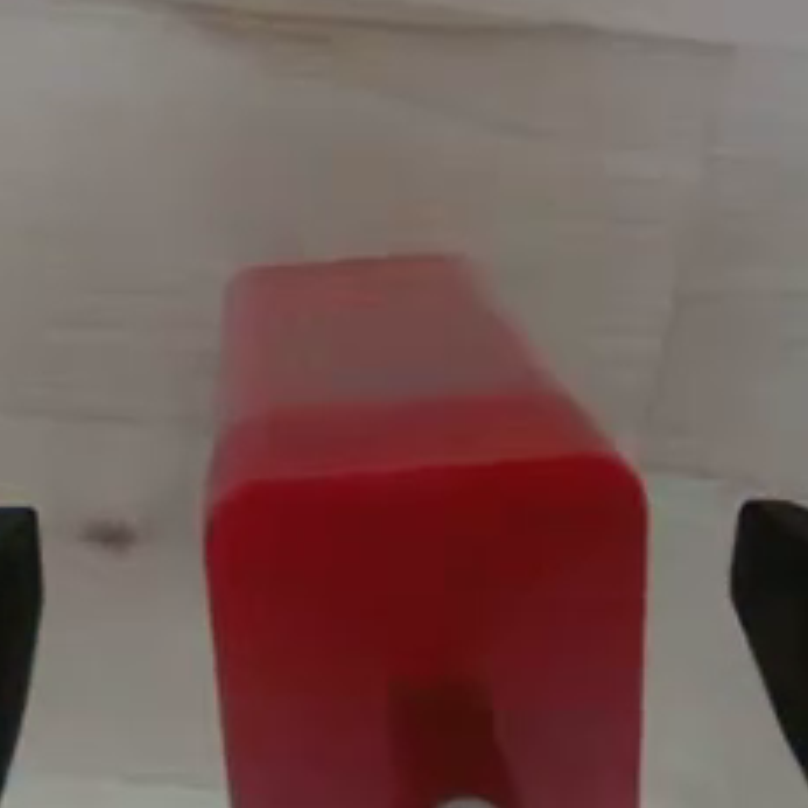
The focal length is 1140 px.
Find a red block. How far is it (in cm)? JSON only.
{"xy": [435, 610], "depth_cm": 6.8}
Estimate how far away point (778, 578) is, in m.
0.098
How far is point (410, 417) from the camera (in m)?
0.074
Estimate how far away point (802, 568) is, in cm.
9.4
